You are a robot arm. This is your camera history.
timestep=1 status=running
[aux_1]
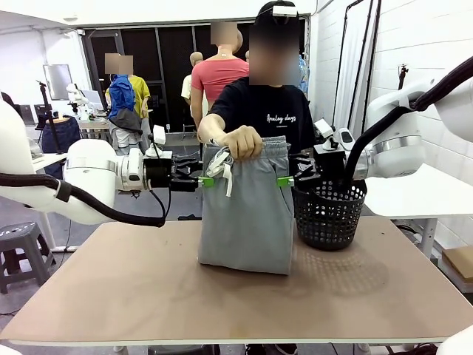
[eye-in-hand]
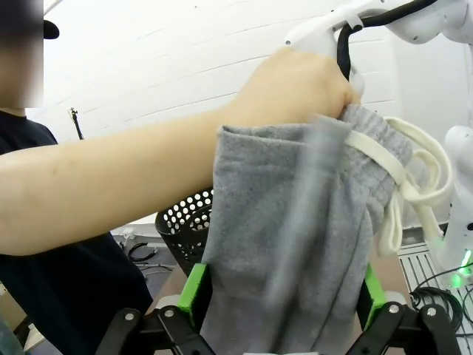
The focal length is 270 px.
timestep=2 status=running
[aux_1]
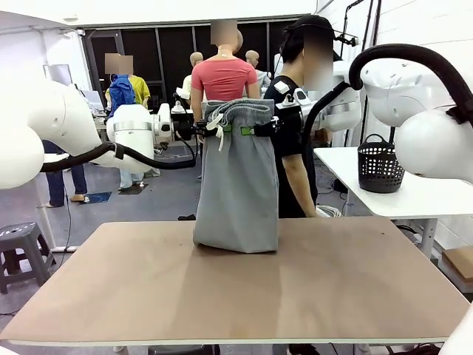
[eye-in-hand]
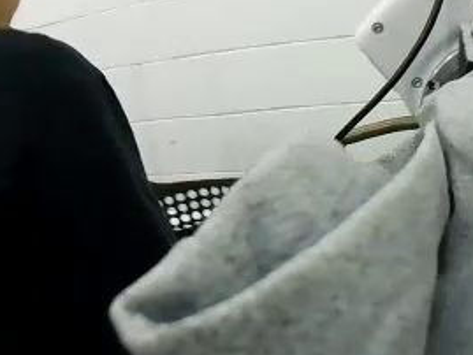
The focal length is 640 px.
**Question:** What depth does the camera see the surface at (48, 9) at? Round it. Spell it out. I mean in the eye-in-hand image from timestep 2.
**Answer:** One hundred ninety-nine centimetres

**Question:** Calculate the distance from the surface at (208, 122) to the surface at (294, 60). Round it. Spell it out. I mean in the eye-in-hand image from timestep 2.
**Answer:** Thirty-three centimetres

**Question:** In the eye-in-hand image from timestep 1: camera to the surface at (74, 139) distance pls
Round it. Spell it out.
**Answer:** Two hundred nine centimetres

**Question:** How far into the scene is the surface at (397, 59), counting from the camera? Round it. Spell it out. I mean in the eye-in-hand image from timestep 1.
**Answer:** One hundred twenty-eight centimetres

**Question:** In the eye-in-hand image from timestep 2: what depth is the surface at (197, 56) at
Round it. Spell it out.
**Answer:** One hundred eighty-two centimetres

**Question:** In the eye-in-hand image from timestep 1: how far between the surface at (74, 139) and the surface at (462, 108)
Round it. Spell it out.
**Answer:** Three hundred four centimetres

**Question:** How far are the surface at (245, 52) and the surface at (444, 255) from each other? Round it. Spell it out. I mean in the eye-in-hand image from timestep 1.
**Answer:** One hundred forty-eight centimetres

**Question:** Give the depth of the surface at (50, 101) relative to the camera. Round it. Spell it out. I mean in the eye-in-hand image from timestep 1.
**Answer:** One hundred ninety-nine centimetres

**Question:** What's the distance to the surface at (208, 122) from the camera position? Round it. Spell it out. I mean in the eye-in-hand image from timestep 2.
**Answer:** One hundred eighty-seven centimetres

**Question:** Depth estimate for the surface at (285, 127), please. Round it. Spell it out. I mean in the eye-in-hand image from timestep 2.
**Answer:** One hundred seventy-seven centimetres

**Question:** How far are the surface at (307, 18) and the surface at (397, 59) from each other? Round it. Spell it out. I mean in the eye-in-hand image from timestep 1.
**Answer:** Sixty centimetres

